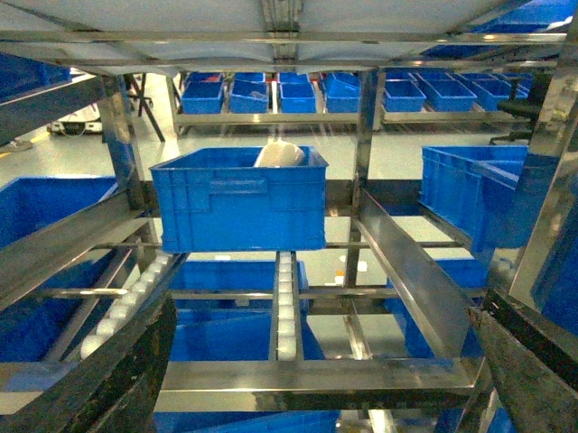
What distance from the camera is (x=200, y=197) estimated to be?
64.8cm

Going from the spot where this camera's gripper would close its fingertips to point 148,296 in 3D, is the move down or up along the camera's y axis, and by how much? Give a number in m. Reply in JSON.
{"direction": "down", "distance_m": 0.089}

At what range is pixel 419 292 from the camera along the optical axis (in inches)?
22.85

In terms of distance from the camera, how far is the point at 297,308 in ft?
1.767

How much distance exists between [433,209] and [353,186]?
0.230 m

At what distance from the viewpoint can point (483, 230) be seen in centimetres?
65.9

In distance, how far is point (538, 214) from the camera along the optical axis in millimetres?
288

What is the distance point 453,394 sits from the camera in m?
0.386

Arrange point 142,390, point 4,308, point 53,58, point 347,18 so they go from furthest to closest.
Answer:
point 53,58
point 4,308
point 347,18
point 142,390

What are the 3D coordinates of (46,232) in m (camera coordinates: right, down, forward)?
(-0.472, 0.013, 0.680)

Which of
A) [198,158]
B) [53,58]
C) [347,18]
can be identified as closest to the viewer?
[347,18]

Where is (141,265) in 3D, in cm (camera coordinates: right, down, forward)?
(-52.0, 13.3, 120.5)

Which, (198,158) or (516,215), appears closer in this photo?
(516,215)

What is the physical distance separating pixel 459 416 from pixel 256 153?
2.616 feet

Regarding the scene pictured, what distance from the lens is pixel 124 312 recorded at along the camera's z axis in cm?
50.2

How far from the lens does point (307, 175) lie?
64.9 cm

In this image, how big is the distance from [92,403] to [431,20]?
453mm

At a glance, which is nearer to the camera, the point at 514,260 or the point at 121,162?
the point at 514,260

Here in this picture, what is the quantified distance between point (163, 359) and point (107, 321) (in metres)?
0.450

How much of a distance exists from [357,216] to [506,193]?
499mm

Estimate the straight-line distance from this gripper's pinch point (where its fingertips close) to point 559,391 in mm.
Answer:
53

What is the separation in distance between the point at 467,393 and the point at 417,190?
757mm

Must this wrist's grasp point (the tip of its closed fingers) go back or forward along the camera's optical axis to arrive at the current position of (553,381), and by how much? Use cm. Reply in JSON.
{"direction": "back", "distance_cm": 2.3}

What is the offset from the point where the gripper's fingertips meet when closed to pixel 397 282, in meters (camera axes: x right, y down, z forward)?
(0.172, 0.083, 0.571)

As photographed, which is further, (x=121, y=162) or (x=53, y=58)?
(x=121, y=162)

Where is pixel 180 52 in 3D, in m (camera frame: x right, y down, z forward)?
(-0.188, -0.273, 0.575)

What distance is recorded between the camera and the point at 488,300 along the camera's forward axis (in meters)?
0.102
